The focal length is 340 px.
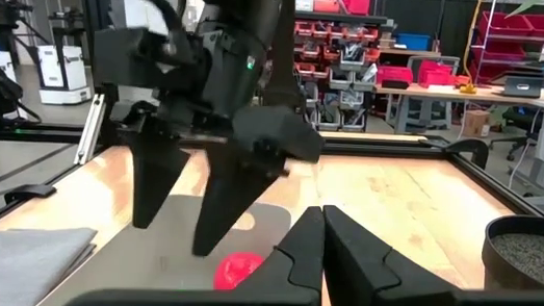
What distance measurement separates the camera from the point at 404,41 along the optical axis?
354.7cm

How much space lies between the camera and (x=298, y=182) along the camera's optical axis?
1.859 feet

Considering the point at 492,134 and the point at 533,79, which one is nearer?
the point at 533,79

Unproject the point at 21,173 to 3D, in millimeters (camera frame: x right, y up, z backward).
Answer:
(-1728, -142, -2383)

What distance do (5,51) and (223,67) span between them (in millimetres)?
4254

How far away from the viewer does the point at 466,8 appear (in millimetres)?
3451

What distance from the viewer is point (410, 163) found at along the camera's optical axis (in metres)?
0.67

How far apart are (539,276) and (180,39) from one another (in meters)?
0.29

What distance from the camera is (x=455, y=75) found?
2349 mm

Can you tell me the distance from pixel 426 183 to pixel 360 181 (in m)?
0.12

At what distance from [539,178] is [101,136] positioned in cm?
267.9

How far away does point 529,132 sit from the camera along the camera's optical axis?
8.399 feet

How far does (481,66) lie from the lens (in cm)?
352.1

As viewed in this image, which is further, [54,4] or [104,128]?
[54,4]

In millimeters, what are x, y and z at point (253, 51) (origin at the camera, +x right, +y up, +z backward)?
(-13, 73, -246)

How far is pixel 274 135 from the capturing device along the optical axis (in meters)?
0.18

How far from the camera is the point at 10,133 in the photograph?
713 mm

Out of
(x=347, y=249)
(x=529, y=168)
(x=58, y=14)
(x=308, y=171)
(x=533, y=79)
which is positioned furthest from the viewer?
(x=58, y=14)

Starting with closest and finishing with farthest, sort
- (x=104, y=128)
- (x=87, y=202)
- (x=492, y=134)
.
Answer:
(x=87, y=202) < (x=104, y=128) < (x=492, y=134)

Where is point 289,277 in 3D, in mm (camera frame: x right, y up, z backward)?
(3, -23, -60)

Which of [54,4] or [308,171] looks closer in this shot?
[308,171]

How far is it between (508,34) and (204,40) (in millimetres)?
4277

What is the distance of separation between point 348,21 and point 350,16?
0.096 feet
